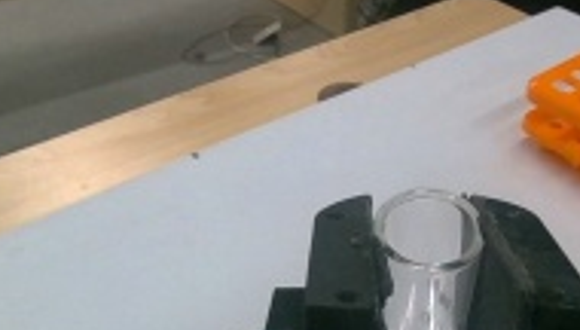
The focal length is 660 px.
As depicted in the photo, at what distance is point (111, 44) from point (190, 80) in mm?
309

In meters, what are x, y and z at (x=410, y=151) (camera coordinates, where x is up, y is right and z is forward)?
(0.009, 0.081, 0.440)

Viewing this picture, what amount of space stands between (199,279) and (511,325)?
280mm

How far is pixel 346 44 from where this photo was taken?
0.604 meters

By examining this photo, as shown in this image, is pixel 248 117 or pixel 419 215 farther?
pixel 248 117

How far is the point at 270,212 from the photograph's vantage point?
39.1 cm

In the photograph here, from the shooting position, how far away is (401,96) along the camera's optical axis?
49.5 centimetres

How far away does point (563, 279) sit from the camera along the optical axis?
0.263 ft

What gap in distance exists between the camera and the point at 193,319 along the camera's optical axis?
326 mm

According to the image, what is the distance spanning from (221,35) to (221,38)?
0.026 m

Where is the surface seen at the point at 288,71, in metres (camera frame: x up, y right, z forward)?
(0.076, 0.001, 0.563)

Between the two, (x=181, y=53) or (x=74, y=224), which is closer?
(x=74, y=224)

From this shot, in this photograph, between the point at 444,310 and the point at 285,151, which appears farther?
the point at 285,151

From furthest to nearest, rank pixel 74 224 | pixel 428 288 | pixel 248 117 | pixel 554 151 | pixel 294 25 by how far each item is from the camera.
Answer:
pixel 294 25
pixel 248 117
pixel 554 151
pixel 74 224
pixel 428 288

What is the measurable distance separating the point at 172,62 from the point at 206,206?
1.495 meters

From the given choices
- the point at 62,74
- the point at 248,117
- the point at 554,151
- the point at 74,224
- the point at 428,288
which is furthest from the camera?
the point at 62,74

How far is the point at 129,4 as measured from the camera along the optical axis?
2.128 metres

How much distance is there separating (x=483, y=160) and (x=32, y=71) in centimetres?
158.8

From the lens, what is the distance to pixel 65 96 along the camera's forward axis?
5.588 feet

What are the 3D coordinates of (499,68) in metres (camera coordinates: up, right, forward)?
(0.077, 0.169, 0.529)

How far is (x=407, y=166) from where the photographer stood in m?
0.425

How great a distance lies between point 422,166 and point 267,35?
159.1cm

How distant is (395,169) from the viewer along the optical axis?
0.423 metres
